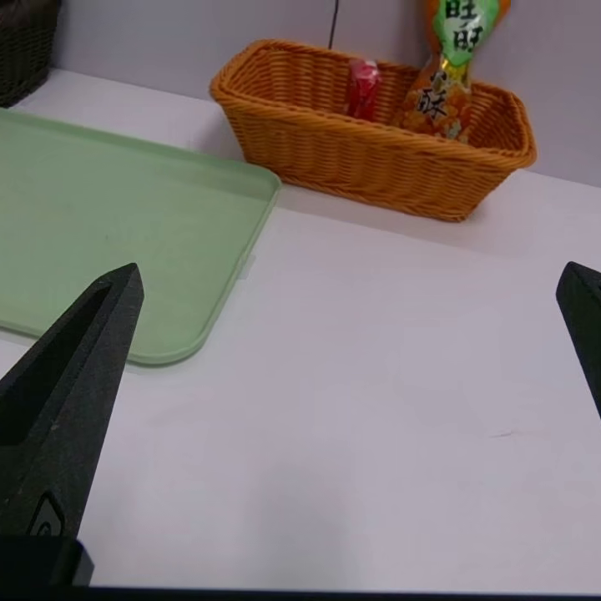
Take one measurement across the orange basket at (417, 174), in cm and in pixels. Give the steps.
True size: about 27.0 cm
Edges: (212, 95), (526, 166)
Size in pixels = sqrt((526 - 212)^2 + (166 - 95)^2) = 322 px
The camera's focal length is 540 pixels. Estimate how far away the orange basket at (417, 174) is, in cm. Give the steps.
Depth = focal length * true size / size in pixels = 540 * 27.0 / 322 = 45.3 cm
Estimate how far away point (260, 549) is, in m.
0.260
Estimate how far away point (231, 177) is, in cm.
51.5
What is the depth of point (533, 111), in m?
0.605
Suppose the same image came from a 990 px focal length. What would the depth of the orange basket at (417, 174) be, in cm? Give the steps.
Depth = focal length * true size / size in pixels = 990 * 27.0 / 322 = 83.0 cm
